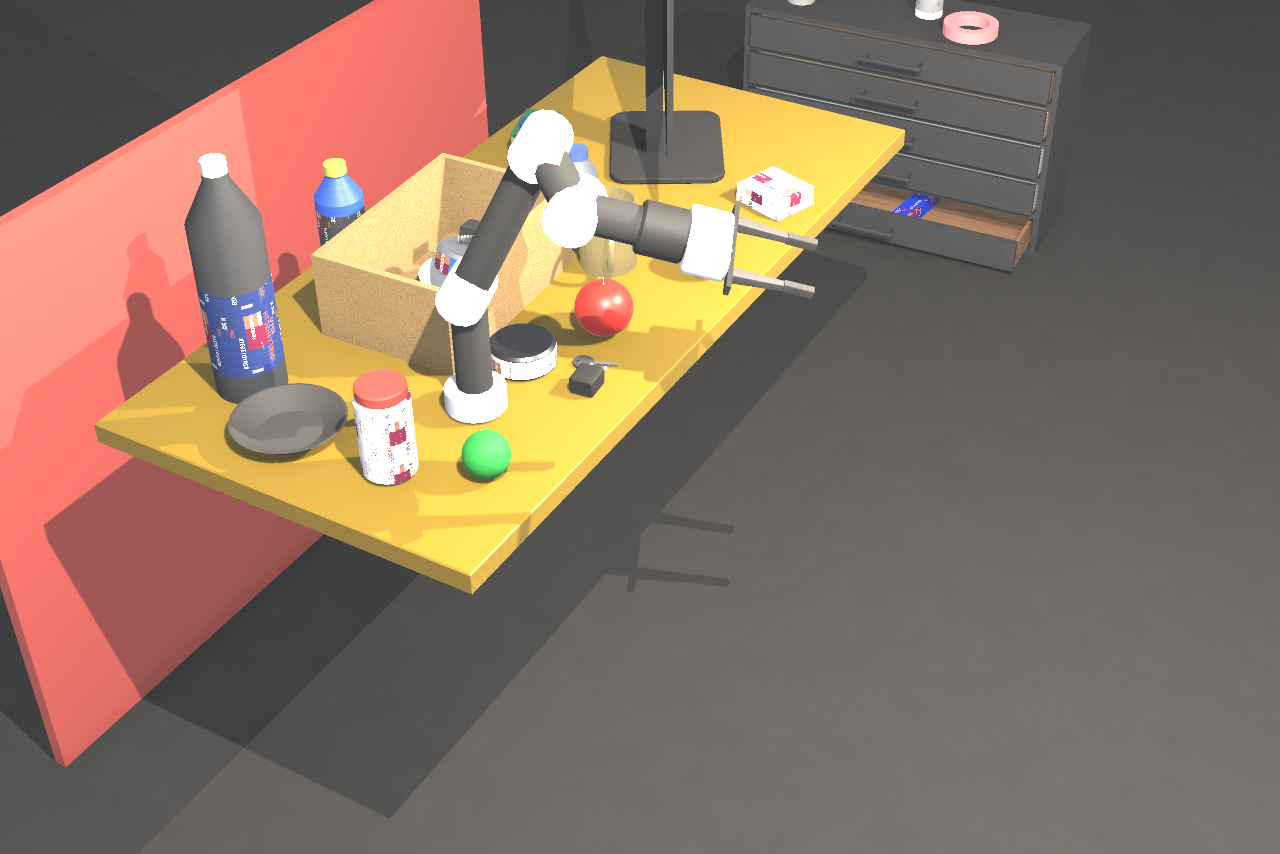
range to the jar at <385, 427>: 1.89 meters.
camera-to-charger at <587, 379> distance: 2.07 meters.
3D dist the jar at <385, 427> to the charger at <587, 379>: 0.29 meters.
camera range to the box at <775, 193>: 2.42 meters.
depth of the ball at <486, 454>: 1.92 meters.
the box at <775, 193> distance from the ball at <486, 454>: 0.72 meters.
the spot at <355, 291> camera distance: 2.12 meters.
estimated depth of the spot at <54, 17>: 4.82 meters.
